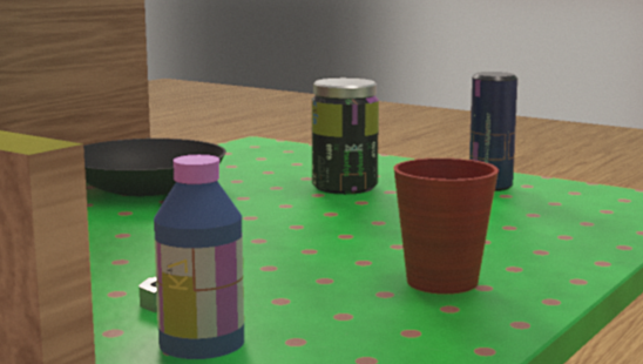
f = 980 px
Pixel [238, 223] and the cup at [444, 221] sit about 18.1cm from each other.
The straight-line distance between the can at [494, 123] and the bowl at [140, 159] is 43.2cm.
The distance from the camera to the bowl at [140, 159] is 120.8cm.
